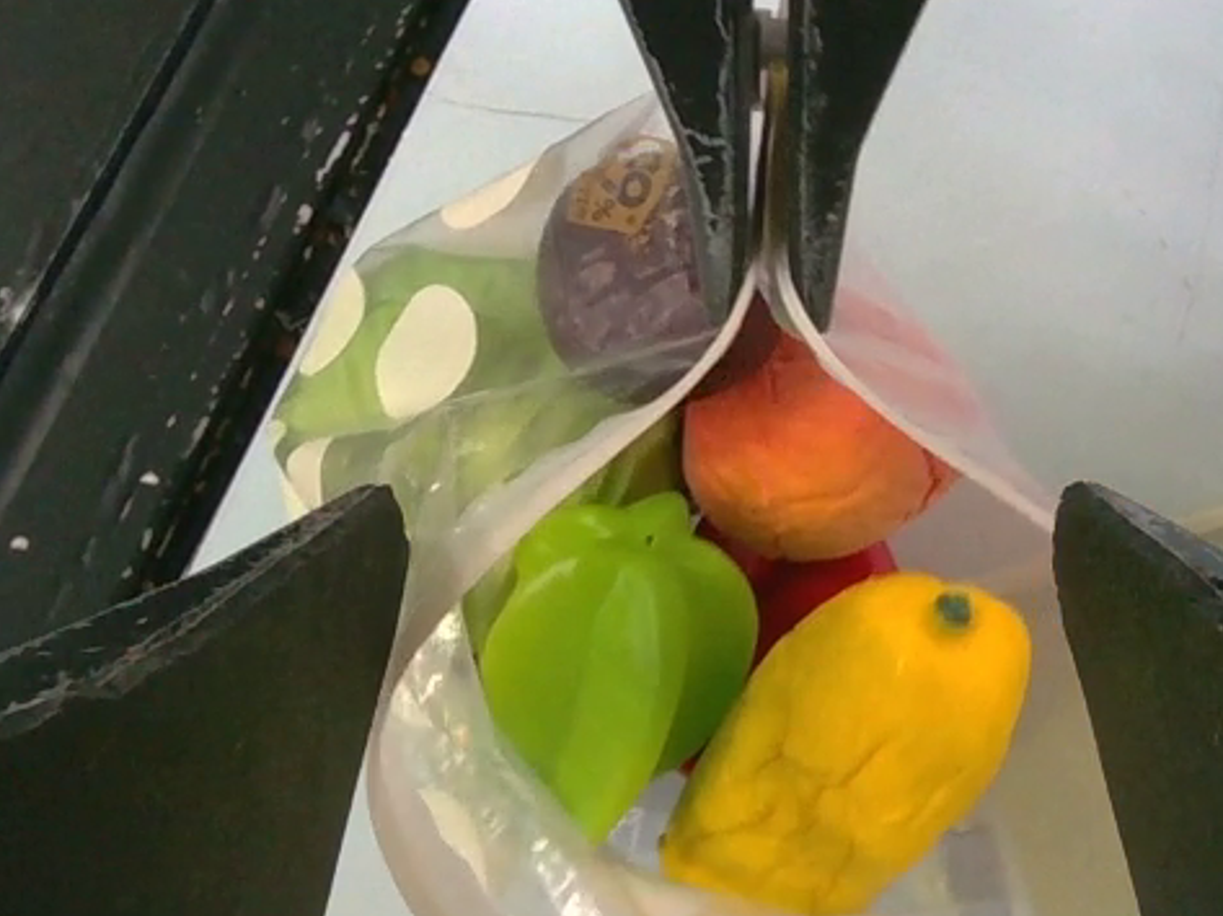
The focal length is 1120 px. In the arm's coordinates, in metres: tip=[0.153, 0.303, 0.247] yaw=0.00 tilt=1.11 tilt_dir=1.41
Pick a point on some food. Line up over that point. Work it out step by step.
Food: pixel (854, 751)
Spot straight below the gripper: (619, 535)
Offset right in the image: about 0.042 m
Offset up in the image: about -0.039 m
Image right, in the arm's axes = (cos(yaw), sin(yaw)) = (cos(0.00), sin(0.00)) = (1.000, 0.000)
Image up, in the arm's axes = (-sin(yaw), cos(yaw)) = (0.000, 1.000)
Move = offset right * image right + offset up * image up = 0.042 * (1.000, 0.000) + (-0.039) * (0.000, 1.000) = (0.042, -0.039) m
New position = tip + move = (0.153, 0.303) + (0.042, -0.039) = (0.195, 0.264) m
Distance to move = sqrt(0.042^2 + (-0.039)^2) = 0.057 m
Lined up to begin with (within 0.02 m)? 0.057 >= 0.02, so no
